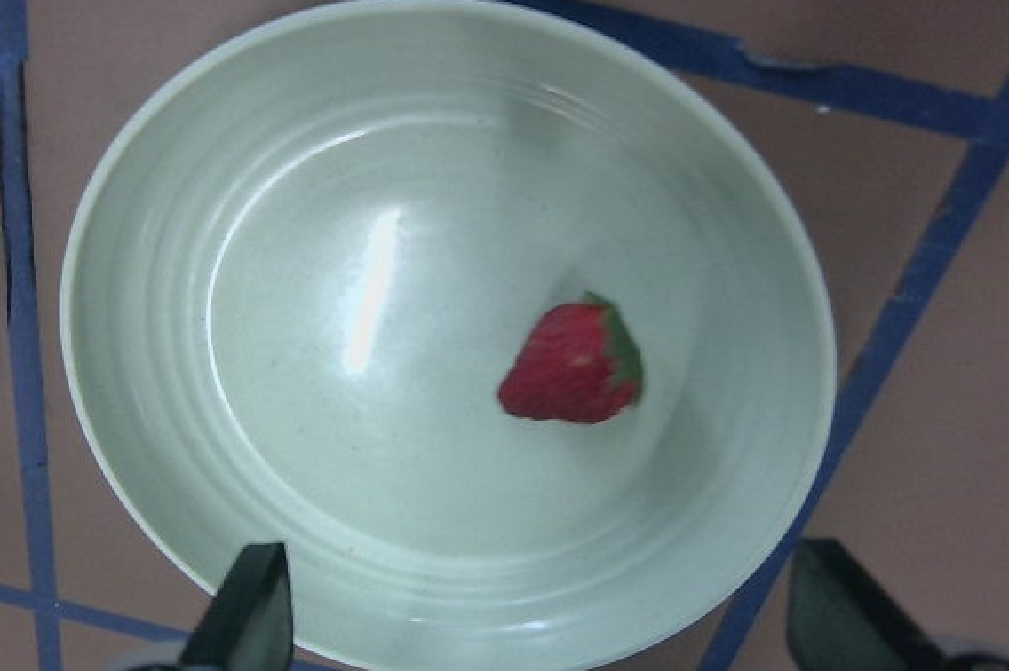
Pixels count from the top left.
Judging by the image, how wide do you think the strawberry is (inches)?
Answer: approximately 1.6 in
